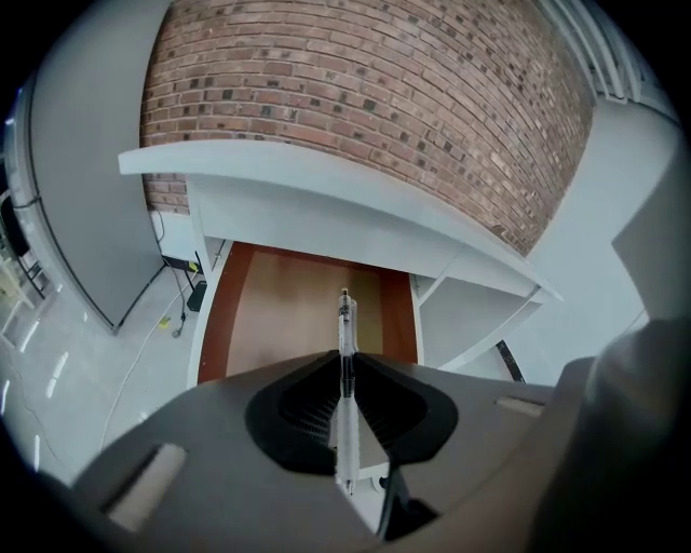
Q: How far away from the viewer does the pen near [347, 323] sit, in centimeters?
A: 13.0 centimeters.
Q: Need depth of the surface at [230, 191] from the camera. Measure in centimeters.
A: 10.8 centimeters.
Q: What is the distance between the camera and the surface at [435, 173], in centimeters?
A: 61.9 centimeters.
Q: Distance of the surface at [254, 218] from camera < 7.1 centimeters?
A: No.
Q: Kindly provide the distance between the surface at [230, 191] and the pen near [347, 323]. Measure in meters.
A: 0.145 meters.
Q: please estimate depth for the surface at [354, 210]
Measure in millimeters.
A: 137 millimeters.
